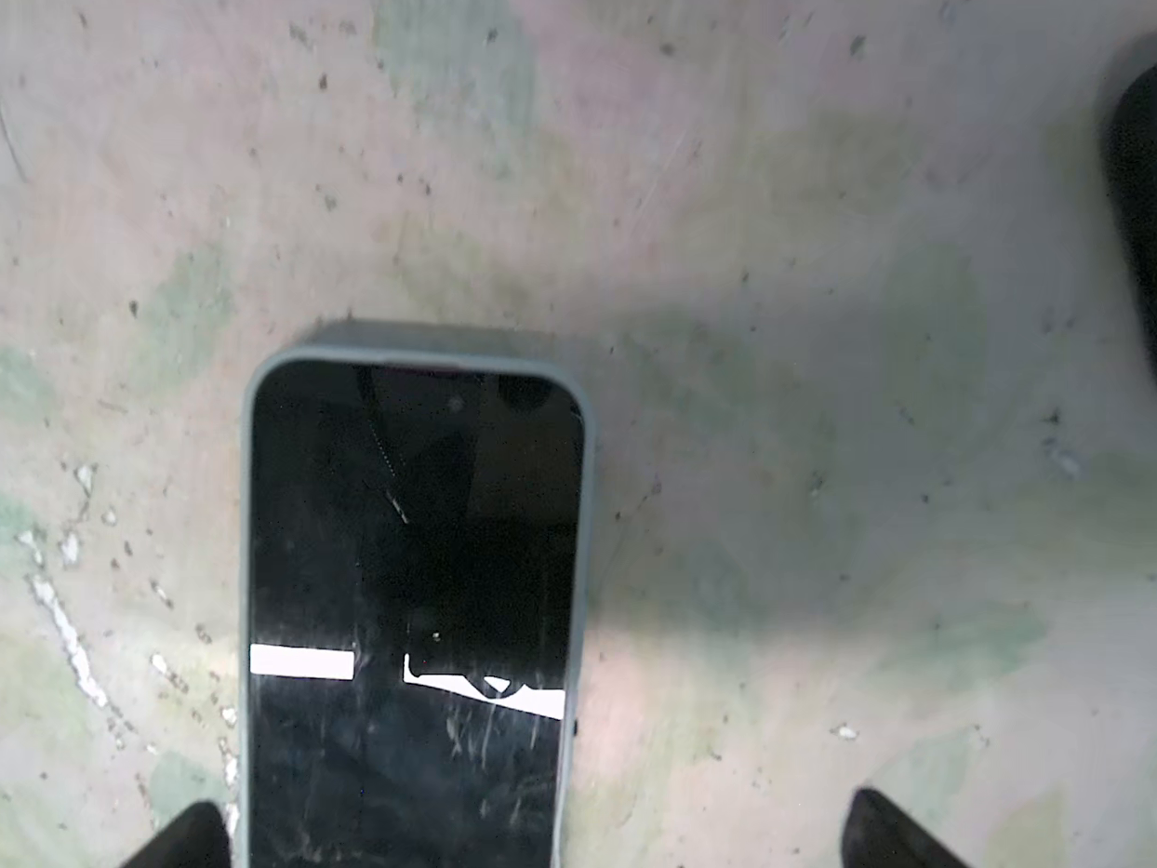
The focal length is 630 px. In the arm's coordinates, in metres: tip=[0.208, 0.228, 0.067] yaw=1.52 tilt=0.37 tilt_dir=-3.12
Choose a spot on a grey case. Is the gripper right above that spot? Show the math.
Grey case: pixel (420, 668)
Going straight down, the gripper lands at: (523, 689)
Gap right in the image: about -0.023 m
Gap up in the image: about 0.005 m
Image right, in the arm's axes = (cos(yaw), sin(yaw)) = (cos(1.52), sin(1.52)) = (0.051, 0.999)
Image up, in the arm's axes = (-sin(yaw), cos(yaw)) = (-0.999, 0.051)
Move = gap right * image right + gap up * image up = -0.023 * (0.051, 0.999) + 0.005 * (-0.999, 0.051) = (-0.006, -0.023) m
Target = tip + move = (0.208, 0.228) + (-0.006, -0.023) = (0.202, 0.205) m
Length of the move = sqrt((-0.006)^2 + (-0.023)^2) = 0.024 m
Lined up (within 0.02 m)? 0.024 >= 0.02, so no
